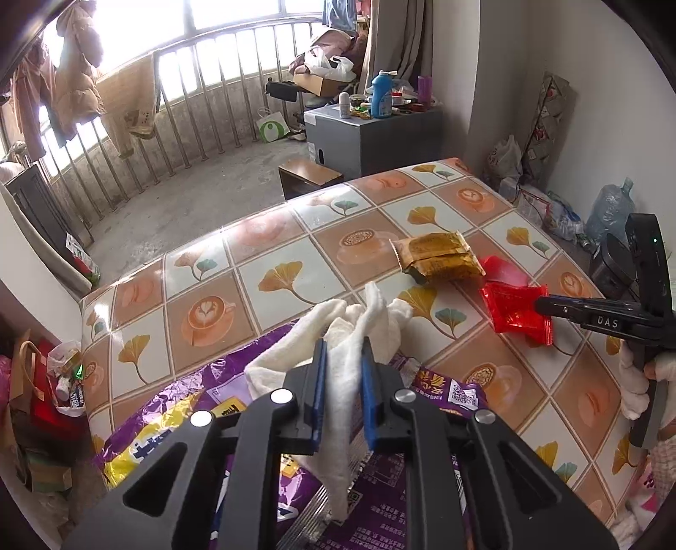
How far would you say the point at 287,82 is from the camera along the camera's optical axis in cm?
124.7

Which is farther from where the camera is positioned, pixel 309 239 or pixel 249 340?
pixel 309 239

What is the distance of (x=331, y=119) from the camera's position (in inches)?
33.78

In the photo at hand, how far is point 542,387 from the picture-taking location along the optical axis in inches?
6.71

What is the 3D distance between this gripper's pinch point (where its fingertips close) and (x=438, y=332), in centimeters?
12.8

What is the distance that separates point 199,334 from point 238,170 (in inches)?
62.13

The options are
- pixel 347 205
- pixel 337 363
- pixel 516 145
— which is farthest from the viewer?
pixel 516 145

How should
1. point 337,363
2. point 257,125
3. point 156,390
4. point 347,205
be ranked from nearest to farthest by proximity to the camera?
1. point 337,363
2. point 156,390
3. point 347,205
4. point 257,125

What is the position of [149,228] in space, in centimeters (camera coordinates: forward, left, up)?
(120.1, 109.6, 32.6)

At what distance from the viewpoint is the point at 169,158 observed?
1.539 metres

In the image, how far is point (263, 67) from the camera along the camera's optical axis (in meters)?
1.417

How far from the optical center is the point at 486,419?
0.062m

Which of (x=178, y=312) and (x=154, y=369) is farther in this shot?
(x=178, y=312)

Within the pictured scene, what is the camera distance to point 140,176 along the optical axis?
1.468 metres

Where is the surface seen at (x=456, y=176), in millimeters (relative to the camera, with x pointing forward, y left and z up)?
(381, -200, 182)

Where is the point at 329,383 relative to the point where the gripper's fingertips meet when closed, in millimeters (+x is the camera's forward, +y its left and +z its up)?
(-31, 3, -5)

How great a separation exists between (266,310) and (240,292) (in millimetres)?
40

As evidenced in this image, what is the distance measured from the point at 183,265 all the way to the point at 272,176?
4.161 feet

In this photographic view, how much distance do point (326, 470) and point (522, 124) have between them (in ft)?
5.864

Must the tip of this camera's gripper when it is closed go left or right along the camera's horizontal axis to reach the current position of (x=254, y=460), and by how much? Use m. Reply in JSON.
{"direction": "left", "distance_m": 0.020}

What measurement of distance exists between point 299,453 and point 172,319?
248mm

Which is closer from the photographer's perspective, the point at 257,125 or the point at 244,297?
the point at 244,297

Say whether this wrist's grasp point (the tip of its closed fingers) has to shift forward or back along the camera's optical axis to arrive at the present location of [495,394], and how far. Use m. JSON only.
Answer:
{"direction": "forward", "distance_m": 0.047}

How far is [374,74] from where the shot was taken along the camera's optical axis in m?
0.968

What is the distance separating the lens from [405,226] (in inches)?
12.11

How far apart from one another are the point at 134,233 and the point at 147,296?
138.7 centimetres

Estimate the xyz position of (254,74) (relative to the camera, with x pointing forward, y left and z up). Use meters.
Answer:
(1.431, 0.634, 1.598)
